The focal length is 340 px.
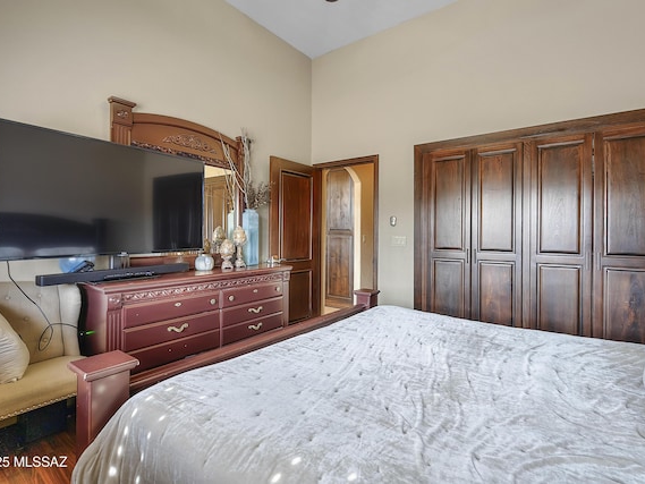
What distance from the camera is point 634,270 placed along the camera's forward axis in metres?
2.63

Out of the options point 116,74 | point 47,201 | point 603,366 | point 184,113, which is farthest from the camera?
point 184,113

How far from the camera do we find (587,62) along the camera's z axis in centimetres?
278

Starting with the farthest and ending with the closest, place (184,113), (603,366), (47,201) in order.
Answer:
1. (184,113)
2. (47,201)
3. (603,366)

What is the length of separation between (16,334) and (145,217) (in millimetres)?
1073

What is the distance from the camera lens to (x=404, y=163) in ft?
12.5

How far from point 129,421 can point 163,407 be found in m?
0.12

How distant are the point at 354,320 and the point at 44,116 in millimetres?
2441

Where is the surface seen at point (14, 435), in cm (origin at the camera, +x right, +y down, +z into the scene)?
(-182, 115, 208)

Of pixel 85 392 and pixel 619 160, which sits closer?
pixel 85 392

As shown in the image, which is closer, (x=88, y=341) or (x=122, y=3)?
(x=88, y=341)

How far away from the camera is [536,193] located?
3016mm

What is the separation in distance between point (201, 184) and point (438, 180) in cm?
234

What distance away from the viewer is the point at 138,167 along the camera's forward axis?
262 centimetres

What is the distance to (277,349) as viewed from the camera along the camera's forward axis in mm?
1537

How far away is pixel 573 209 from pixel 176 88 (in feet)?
11.8

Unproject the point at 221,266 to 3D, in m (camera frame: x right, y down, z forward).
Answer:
(-0.98, 0.24, 3.38)

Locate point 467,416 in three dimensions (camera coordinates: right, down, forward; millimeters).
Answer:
(429, 515, 1003)

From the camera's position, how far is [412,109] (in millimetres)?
3732

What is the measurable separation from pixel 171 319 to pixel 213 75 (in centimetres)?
239

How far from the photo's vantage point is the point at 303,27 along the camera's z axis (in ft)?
12.9

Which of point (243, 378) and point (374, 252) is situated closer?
point (243, 378)

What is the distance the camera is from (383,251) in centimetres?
396
